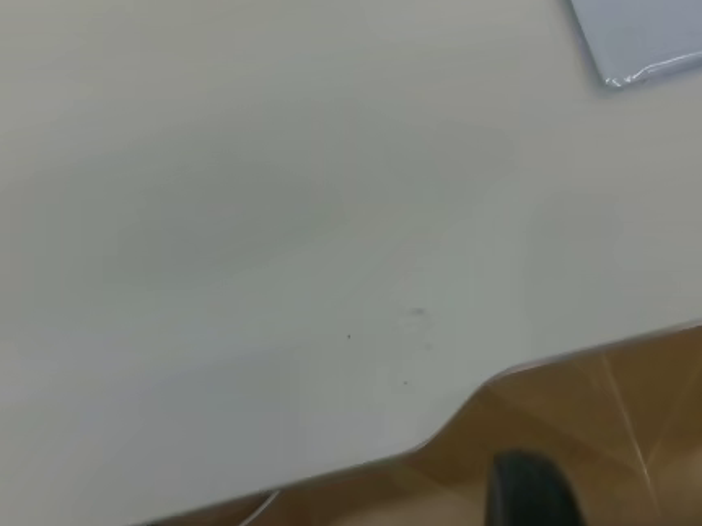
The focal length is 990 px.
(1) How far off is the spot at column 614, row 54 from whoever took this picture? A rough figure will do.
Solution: Its depth is about 50 centimeters.
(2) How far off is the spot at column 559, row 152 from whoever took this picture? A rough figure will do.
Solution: Its depth is about 49 centimeters.
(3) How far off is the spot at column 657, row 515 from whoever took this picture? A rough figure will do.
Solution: Its depth is about 129 centimeters.
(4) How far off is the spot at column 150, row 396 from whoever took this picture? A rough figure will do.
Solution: Its depth is about 45 centimeters.
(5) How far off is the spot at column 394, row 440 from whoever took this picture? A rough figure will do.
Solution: Its depth is about 45 centimeters.
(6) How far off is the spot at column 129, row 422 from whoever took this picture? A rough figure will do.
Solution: Its depth is about 45 centimeters.
